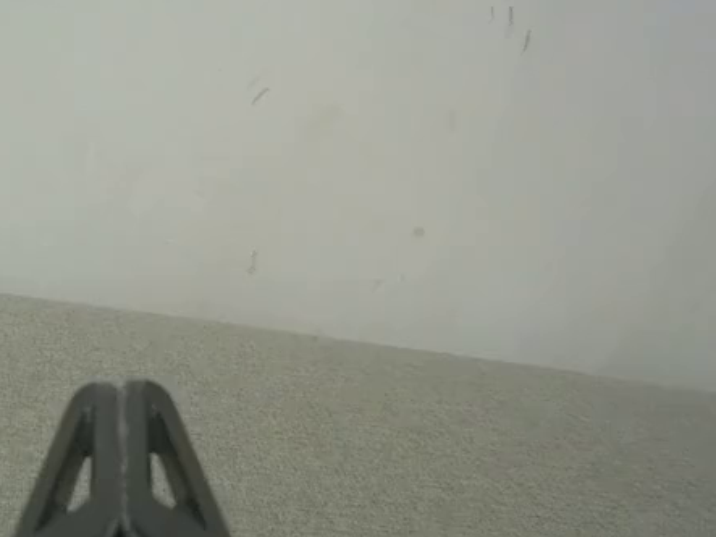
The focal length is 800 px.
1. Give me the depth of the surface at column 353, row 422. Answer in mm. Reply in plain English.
Roughly 396 millimetres.
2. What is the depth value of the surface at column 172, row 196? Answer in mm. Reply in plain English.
It's 600 millimetres away.
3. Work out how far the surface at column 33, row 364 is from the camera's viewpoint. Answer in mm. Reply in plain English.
About 363 millimetres from the camera.
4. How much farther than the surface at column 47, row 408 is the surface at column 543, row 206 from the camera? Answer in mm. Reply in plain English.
Something like 357 millimetres.
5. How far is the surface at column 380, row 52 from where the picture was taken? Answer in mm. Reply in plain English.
Maybe 593 millimetres.
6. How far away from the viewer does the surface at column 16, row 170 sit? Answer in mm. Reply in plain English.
About 557 millimetres from the camera.
